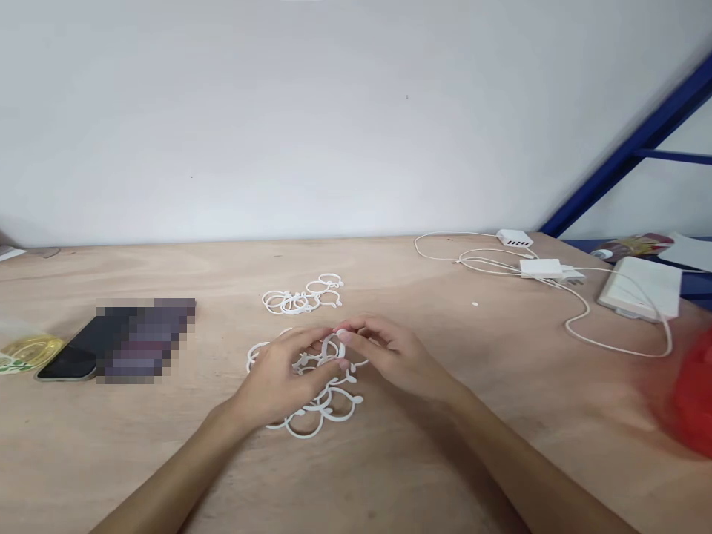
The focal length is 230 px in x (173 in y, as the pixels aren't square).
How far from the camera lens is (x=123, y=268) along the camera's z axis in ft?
1.368

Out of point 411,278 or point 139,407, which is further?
point 411,278

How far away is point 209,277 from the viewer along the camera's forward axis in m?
0.433

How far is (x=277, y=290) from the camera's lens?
417mm

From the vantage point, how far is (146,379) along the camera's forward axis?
9.15 inches

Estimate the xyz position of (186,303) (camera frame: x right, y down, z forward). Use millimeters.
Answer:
(-303, 88, 355)

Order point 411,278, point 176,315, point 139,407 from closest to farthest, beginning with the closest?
point 139,407 < point 176,315 < point 411,278

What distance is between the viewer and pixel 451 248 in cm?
63.5

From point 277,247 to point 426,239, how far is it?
394 mm

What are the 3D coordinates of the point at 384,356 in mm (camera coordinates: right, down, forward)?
(25, 114, 236)

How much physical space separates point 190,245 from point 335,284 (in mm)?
427

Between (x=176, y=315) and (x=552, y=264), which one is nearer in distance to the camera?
(x=176, y=315)

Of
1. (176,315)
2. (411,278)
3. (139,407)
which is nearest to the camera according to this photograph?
(139,407)

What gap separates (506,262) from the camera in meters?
0.605

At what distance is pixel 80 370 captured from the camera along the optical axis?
236mm

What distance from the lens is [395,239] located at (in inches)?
25.41

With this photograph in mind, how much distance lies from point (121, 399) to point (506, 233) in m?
0.873

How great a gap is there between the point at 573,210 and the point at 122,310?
1033 millimetres

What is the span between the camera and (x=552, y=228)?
769 mm

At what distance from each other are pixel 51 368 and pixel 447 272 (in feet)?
2.292

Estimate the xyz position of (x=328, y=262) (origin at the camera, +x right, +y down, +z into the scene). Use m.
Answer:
(-0.065, -0.015, 0.524)

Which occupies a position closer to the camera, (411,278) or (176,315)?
(176,315)

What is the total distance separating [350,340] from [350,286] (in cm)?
21.3
